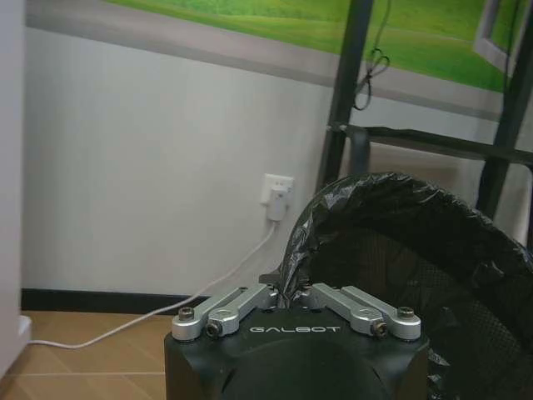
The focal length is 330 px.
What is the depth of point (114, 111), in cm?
79.6
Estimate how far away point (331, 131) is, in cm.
77.4
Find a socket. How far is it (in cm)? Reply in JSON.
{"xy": [271, 181], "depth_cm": 91.0}
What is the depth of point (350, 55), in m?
0.74
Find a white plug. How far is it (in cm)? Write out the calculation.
Location: (278, 202)
Opposite edges: (273, 221), (282, 186)
Apparent size = sqrt((282 - 273)**2 + (221 - 186)**2) = 36 px
Actual size ~ 9.9 cm
Distance from the camera = focal length * actual size / apparent size = 330 * 9.9 / 36 = 90.8 cm
